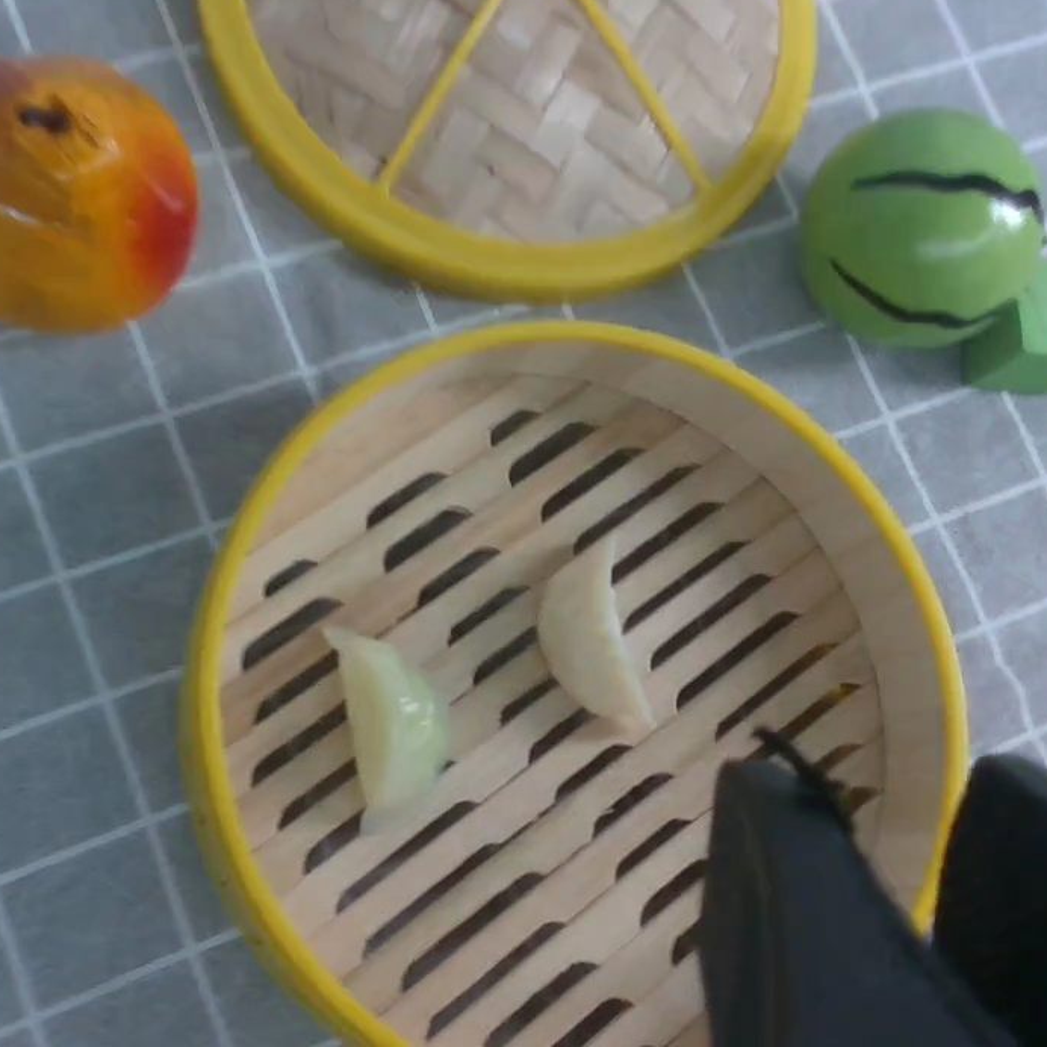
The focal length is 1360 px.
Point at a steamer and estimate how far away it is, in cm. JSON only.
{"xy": [203, 684], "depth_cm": 34.6}
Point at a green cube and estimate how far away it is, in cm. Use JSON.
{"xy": [1040, 329], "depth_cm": 44.8}
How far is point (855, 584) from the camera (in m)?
0.414
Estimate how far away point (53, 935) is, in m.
0.390
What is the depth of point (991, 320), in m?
0.461
